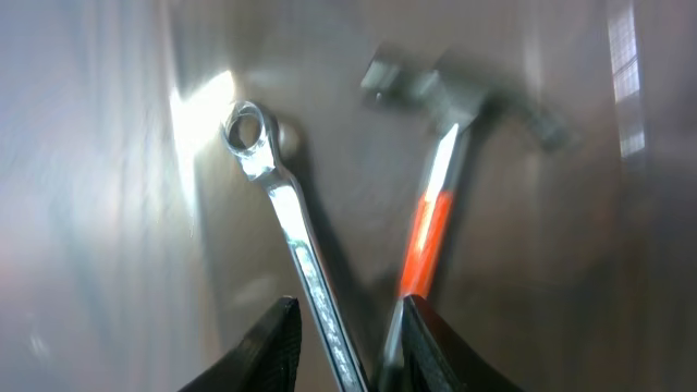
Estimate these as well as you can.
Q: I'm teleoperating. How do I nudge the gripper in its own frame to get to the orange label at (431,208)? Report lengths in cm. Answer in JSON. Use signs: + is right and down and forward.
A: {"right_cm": 3.0, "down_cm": -1.6, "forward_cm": 3.8}
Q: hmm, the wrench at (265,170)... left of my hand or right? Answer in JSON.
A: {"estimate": "left"}
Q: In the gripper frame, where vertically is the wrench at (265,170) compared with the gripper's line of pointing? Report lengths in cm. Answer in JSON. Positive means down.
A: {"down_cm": -2.5}
